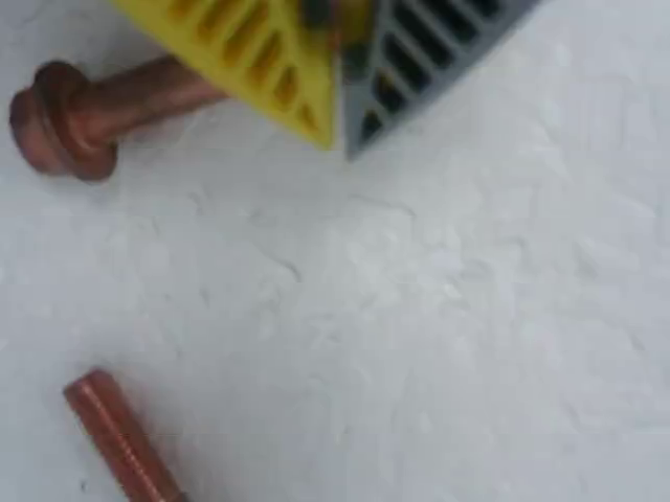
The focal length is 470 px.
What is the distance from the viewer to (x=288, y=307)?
14.0 cm

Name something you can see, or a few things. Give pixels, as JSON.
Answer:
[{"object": "copper bolt", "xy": [116, 106]}]

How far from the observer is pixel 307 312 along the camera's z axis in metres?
0.140
